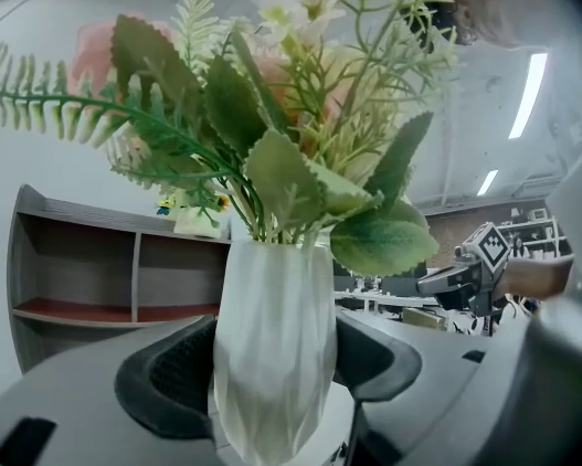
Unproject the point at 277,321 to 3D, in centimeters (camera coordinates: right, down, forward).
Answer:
(-0.6, 4.4, 7.6)

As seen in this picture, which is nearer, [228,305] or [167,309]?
[228,305]

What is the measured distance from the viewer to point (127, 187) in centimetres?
33.6

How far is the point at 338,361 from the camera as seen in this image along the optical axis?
8.7 cm

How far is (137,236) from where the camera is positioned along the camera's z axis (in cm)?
27.3

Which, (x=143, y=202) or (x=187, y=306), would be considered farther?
(x=187, y=306)

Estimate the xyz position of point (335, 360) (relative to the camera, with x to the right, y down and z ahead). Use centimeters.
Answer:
(2.7, 7.6, 8.4)

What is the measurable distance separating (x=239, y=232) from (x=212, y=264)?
147 mm

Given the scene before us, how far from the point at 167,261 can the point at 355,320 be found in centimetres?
51.7

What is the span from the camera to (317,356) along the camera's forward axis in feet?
0.258

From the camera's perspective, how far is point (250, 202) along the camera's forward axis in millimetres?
96

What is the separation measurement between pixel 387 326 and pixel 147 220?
52.9cm

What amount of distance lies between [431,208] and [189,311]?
5143mm

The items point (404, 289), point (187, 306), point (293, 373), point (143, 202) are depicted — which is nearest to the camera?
point (293, 373)

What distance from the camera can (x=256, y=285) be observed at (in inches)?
3.15

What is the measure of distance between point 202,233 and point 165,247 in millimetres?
159

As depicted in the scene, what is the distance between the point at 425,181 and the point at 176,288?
394.5cm

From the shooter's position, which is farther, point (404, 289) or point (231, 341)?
point (404, 289)

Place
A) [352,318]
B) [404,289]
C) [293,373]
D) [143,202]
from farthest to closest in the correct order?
[404,289]
[143,202]
[352,318]
[293,373]

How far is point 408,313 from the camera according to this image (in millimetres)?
2024

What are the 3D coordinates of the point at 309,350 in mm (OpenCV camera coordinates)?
(11, 62, 77)

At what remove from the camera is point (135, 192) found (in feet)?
1.156

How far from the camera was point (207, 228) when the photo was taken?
38.8 cm
